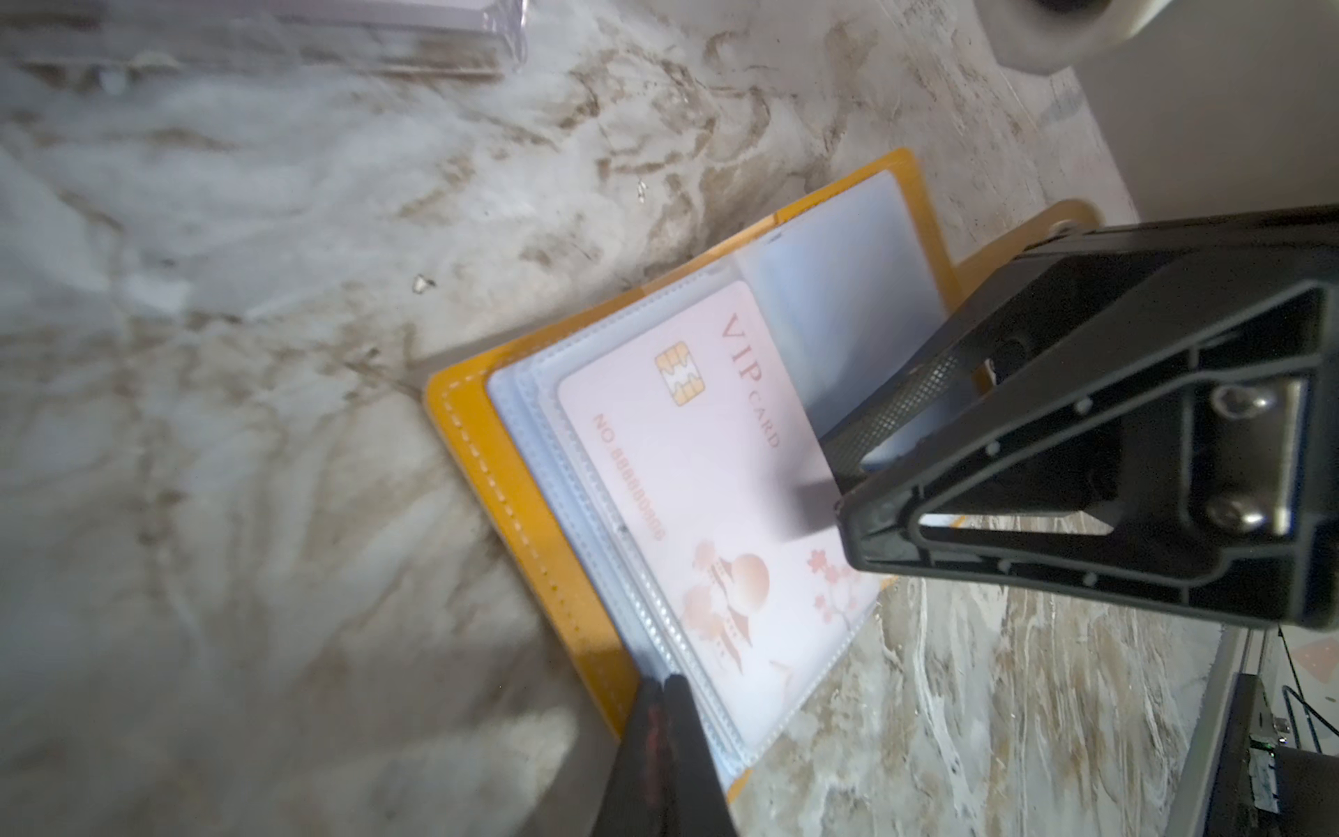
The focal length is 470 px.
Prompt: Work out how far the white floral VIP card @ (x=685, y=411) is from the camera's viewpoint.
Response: 0.102 m.

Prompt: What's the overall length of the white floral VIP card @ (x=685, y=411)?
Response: 0.087 m.

